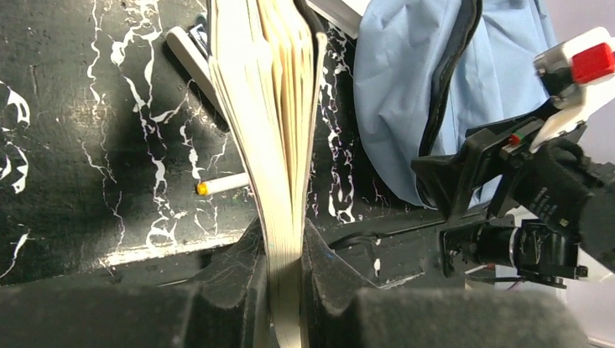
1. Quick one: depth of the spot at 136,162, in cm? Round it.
About 31 cm
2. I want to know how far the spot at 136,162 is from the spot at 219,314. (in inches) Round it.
About 12 in
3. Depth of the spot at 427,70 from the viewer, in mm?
About 382 mm
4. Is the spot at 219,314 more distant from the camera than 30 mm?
Yes
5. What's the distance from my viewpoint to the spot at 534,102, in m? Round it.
About 0.54 m
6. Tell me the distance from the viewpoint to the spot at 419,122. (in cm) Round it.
About 38 cm
